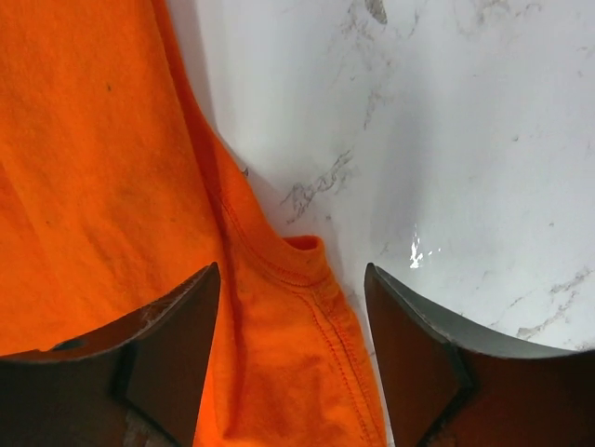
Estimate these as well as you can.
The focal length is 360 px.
Input: What's the length of the vector from the spot at pixel (492, 86) to the spot at pixel (517, 68) in metres?
Output: 0.010 meters
Input: I want to know how far the spot at pixel (476, 178) is from the camera. Use metres.
Output: 0.145 meters
Input: Depth of the spot at pixel (48, 28) from the viewer in metres?
Output: 0.129 meters
Input: What is the depth value of the spot at pixel (492, 86) in metres?
Output: 0.133 meters
Input: How far into the scene is the spot at pixel (367, 359), counting from the camera in metres?
Output: 0.168 meters
